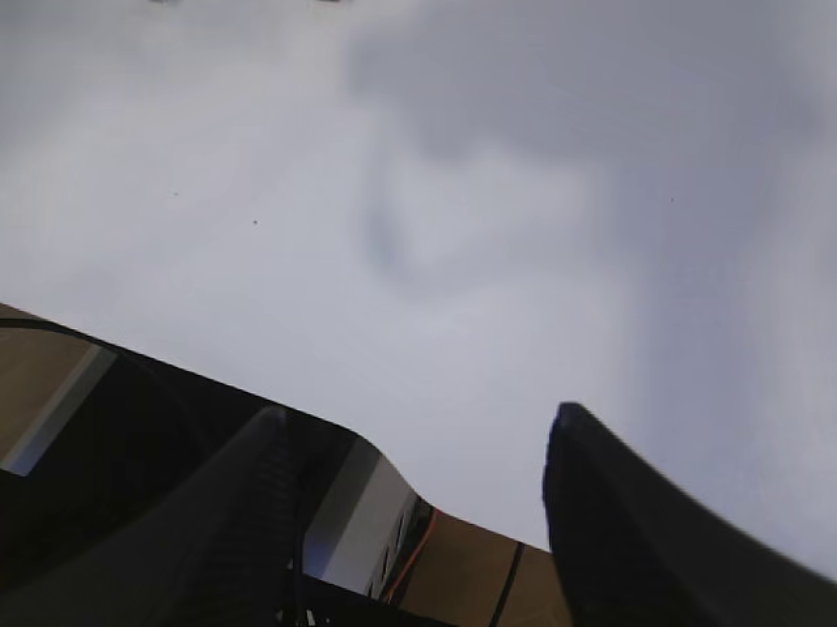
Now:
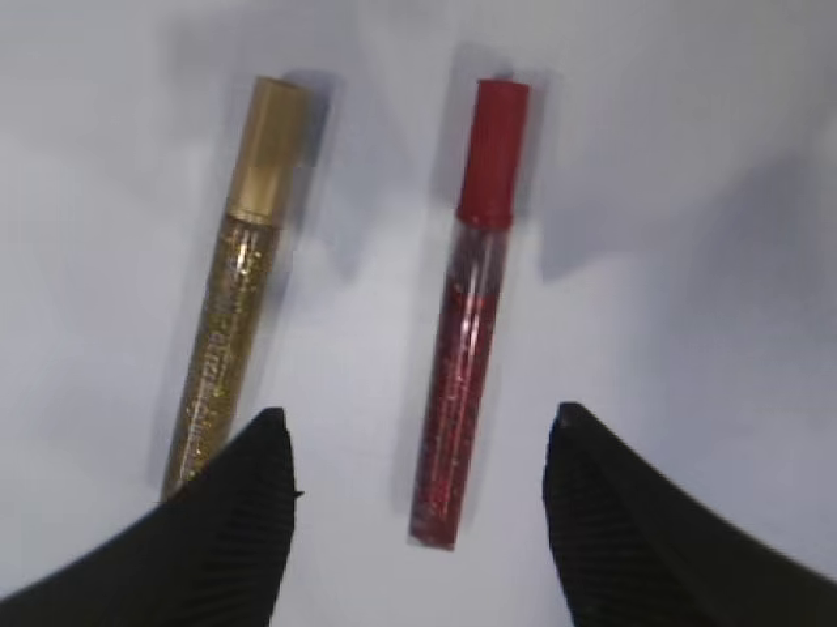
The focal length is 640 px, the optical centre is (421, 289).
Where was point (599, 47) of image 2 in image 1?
out of view
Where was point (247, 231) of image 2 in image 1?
out of view
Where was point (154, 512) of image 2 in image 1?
on the gripper
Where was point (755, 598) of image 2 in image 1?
on the gripper
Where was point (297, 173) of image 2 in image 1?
out of view
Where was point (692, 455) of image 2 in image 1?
out of view
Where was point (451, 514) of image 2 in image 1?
out of view
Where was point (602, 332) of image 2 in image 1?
out of view
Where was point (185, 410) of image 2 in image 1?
out of view
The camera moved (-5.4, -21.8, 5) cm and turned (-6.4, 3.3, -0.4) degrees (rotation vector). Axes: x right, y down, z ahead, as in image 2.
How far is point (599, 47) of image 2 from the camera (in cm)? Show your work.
In image 1: out of view, so can't triangulate
Estimated depth ≈ 14.6 cm
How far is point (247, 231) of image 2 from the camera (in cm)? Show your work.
In image 1: out of view, so can't triangulate
Estimated depth ≈ 15.4 cm
